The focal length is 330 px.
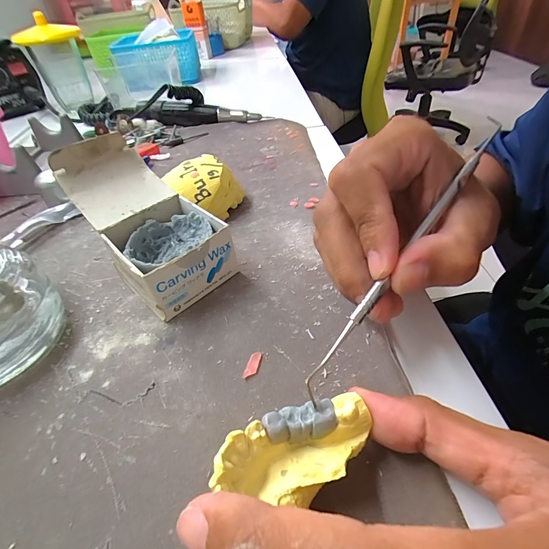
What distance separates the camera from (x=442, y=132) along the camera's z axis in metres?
2.20

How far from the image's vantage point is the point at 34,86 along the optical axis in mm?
488

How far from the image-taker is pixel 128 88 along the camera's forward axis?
18.70 inches

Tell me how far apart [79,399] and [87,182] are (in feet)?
0.42

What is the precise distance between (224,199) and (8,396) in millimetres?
165

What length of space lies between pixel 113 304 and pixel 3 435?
7.6 centimetres

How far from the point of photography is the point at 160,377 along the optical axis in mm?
156

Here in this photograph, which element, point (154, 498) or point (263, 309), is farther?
point (263, 309)

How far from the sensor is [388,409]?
11.3 cm

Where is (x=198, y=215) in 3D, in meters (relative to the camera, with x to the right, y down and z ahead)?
(-0.045, -0.035, 0.195)

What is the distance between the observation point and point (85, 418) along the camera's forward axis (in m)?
0.14

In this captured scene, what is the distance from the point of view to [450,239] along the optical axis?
127 mm

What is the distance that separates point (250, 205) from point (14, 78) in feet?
1.59

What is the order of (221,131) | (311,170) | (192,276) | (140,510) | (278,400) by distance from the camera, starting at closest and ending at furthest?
1. (140,510)
2. (278,400)
3. (192,276)
4. (311,170)
5. (221,131)

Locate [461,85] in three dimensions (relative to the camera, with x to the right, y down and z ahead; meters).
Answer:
(0.993, -1.007, 1.750)

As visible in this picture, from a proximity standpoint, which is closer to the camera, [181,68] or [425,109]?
[181,68]

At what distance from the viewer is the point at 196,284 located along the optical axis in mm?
181

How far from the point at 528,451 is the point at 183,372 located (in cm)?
13.3

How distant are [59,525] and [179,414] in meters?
0.05

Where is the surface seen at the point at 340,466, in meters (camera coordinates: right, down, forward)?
(0.021, 0.062, 0.104)

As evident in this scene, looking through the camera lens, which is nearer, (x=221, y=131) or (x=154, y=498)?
(x=154, y=498)

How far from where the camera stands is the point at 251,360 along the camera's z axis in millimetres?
157

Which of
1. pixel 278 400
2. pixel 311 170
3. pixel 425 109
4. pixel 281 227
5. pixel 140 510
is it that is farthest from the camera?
pixel 425 109
